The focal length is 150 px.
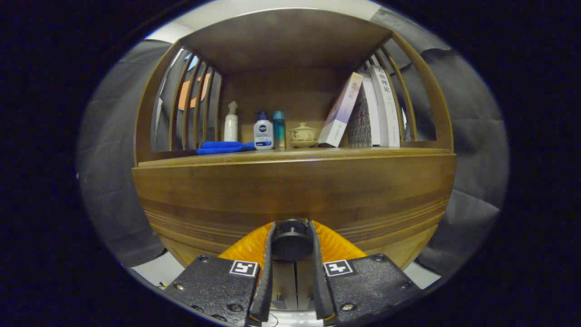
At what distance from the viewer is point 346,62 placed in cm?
38.6

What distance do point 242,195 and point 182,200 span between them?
9.1 cm

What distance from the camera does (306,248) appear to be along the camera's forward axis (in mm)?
90

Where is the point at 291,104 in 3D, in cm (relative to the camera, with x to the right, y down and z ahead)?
(-1.3, -29.2, 56.2)

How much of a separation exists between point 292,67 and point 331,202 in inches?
22.82

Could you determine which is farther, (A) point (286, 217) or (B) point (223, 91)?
(B) point (223, 91)

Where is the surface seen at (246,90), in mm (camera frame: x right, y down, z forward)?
(-215, -383, 542)

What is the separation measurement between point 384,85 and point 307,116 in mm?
341

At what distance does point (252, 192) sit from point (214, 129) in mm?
486

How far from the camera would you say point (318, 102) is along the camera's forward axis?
0.555m

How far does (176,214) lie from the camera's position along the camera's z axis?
0.145 meters

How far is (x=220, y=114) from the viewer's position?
527 millimetres

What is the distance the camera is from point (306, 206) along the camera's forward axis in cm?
14.2

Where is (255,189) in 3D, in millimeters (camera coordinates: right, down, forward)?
(-38, 28, 139)

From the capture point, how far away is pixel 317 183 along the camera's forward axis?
0.139 metres

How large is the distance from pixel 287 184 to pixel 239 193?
0.164ft

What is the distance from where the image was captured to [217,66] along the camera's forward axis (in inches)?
14.24

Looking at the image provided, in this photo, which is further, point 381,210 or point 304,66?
point 304,66

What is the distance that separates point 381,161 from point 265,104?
22.02 inches

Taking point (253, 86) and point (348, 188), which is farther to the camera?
point (253, 86)

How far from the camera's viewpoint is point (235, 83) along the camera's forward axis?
0.518m
